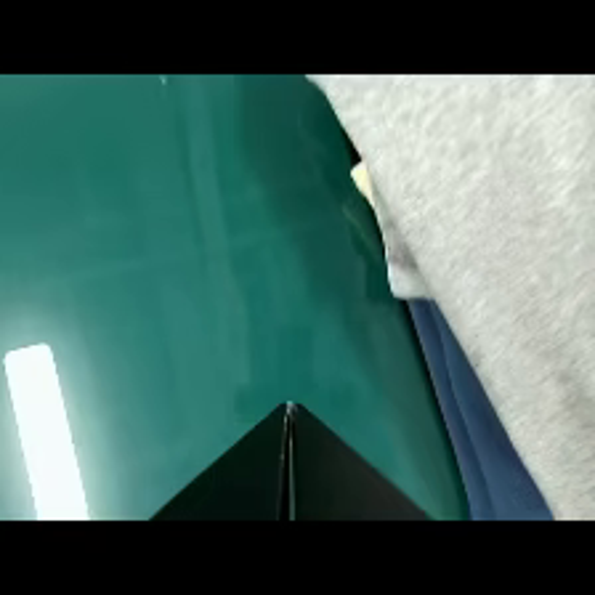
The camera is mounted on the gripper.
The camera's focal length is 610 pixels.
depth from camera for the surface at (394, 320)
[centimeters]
38.3 centimeters
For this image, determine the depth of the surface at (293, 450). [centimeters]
13.9 centimeters
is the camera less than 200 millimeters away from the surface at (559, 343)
no
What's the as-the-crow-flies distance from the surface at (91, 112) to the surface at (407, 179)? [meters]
0.204 meters
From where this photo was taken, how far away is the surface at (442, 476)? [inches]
15.0 inches
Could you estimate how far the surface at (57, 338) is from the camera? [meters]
0.377 meters
